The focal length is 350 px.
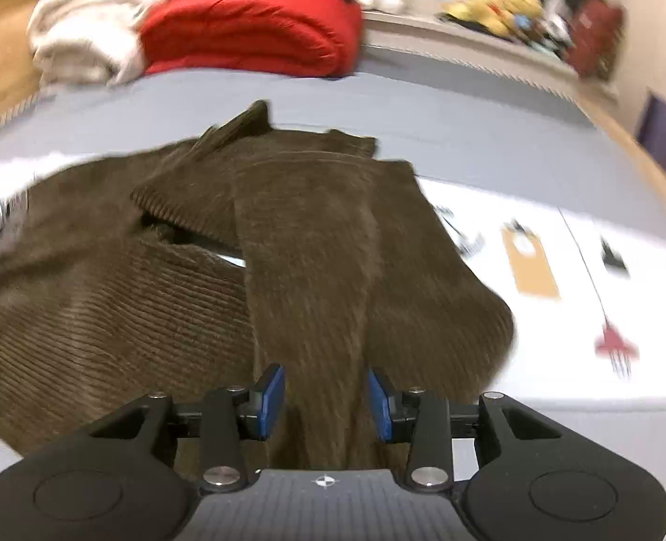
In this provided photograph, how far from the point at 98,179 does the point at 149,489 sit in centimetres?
55.1

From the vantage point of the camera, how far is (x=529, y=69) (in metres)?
1.098

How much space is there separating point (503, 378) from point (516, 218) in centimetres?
27.0

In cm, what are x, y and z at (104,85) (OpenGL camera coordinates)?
(-74.8, 62.8, -87.4)

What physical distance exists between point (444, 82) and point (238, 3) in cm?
61.5

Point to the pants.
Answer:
(94, 314)

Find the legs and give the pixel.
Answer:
(321, 257)

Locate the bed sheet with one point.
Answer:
(541,210)

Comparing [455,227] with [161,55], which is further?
[161,55]

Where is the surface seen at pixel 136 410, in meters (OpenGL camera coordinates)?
(-0.051, -0.036, -0.077)

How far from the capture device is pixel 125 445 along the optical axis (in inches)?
2.27

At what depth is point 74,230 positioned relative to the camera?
363 mm

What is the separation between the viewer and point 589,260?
41.1 centimetres

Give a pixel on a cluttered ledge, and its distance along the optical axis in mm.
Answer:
[509, 18], 1079 mm

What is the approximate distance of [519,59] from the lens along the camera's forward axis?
108.5 centimetres

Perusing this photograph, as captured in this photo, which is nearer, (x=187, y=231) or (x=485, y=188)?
(x=187, y=231)

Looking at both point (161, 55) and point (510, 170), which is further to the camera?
point (161, 55)

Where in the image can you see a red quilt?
[249, 32]

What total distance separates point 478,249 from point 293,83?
63.9 centimetres

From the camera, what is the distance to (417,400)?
93 millimetres

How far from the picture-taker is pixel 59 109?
779 mm

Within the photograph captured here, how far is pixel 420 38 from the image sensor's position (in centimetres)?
114.4
